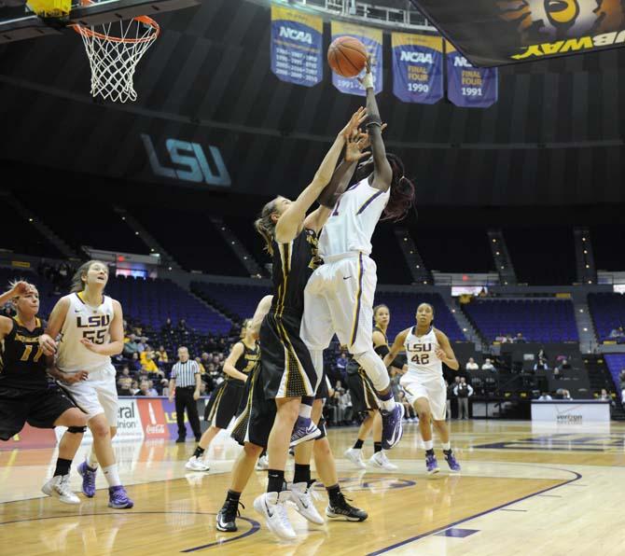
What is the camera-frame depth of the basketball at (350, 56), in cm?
544.9
